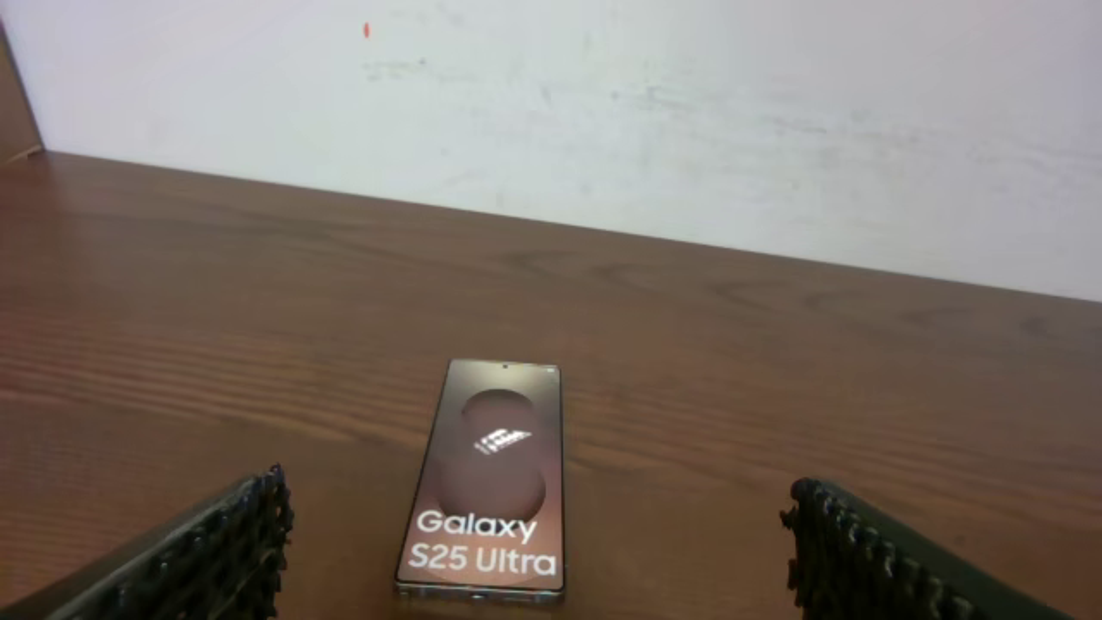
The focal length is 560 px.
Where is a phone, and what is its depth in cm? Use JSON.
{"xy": [484, 543], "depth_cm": 26.0}
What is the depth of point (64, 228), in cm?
45.7
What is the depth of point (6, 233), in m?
0.440
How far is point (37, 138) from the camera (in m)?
0.573
